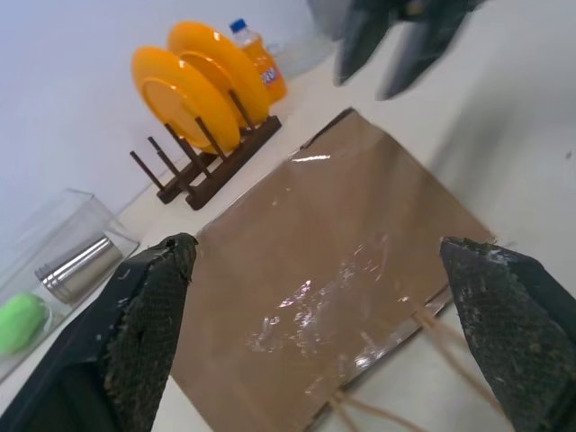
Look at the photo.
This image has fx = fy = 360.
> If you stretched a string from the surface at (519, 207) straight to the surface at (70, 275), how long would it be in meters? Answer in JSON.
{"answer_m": 0.486}
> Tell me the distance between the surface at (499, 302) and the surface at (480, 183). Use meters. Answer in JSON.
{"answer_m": 0.236}
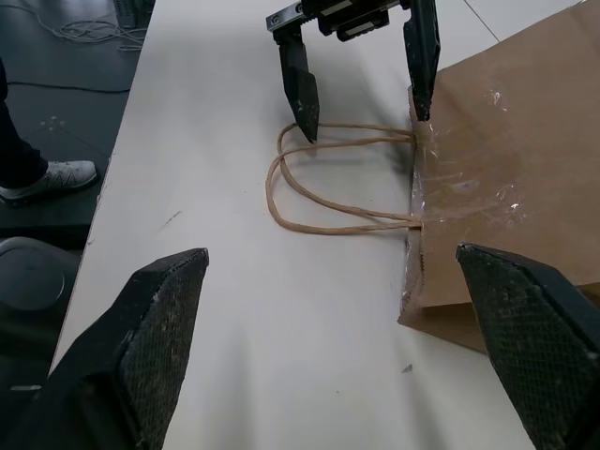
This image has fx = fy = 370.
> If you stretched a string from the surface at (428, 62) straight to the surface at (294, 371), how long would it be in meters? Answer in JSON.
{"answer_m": 0.180}
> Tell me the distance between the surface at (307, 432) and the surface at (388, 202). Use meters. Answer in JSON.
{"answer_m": 0.143}
